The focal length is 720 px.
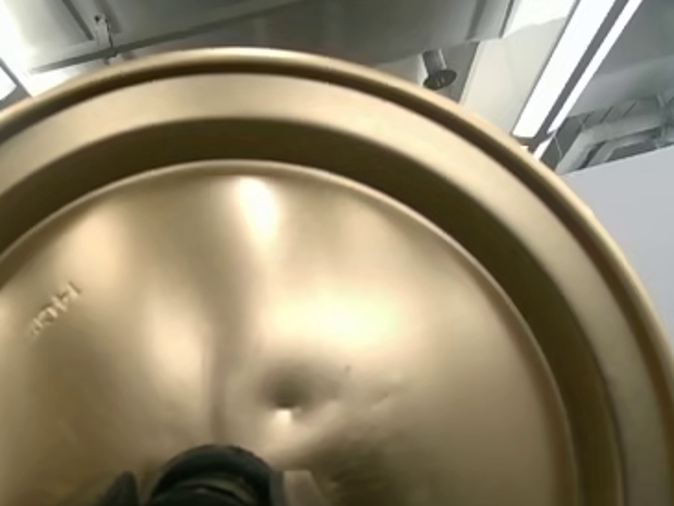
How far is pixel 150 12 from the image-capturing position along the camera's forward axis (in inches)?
80.73

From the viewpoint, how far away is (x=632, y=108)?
414.7 centimetres

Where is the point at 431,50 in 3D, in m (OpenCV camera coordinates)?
(0.331, -0.719, 2.685)

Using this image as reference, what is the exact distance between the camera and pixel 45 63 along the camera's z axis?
6.989ft

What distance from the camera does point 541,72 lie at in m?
2.646

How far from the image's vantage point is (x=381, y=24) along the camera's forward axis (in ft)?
7.518

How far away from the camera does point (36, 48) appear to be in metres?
2.078

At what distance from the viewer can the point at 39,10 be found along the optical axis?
1953 mm

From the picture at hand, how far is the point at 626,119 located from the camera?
165.45 inches

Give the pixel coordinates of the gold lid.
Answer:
(235,287)
